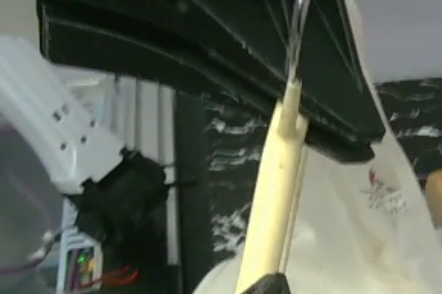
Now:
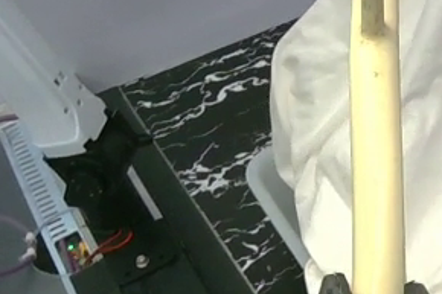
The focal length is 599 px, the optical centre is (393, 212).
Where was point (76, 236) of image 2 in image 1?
[91, 251]
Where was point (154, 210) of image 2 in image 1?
[172, 252]
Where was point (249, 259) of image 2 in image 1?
out of view
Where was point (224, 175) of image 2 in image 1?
hidden
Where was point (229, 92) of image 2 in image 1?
hidden
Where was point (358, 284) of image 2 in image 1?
moved
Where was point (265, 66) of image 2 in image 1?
hidden
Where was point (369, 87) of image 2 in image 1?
moved
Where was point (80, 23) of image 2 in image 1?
hidden
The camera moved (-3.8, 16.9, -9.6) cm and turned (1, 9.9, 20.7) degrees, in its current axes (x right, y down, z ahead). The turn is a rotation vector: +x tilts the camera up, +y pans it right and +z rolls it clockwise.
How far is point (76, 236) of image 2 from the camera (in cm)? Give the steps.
Match in image 1: (91, 251)
Lens distortion: small
Without the rotation = (91, 251) rotated by (-1, -9.9, -20.7) degrees = (-11, 402)
Parallax in y = 402 - 236 = 166 px
Pixels from centre = 402 - 212 = 190 px
Depth = (focal length * move down - pixels from centre * move ahead) / parallax = (599 * 16.9 - 190 * (-9.6)) / 166 = (10123.1 - (-1824)) / 166 = 11947.1 / 166 = 72.0 cm
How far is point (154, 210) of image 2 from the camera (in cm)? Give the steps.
Match in image 1: (172, 252)
Lens distortion: small
Without the rotation = (172, 252) rotated by (-1, -9.9, -20.7) degrees = (81, 367)
Parallax in y = 367 - 210 = 157 px
Pixels from centre = 367 - 212 = 155 px
Depth = (focal length * move down - pixels from centre * move ahead) / parallax = (599 * 16.9 - 155 * (-9.6)) / 157 = (10123.1 - (-1488)) / 157 = 11611.1 / 157 = 74.0 cm
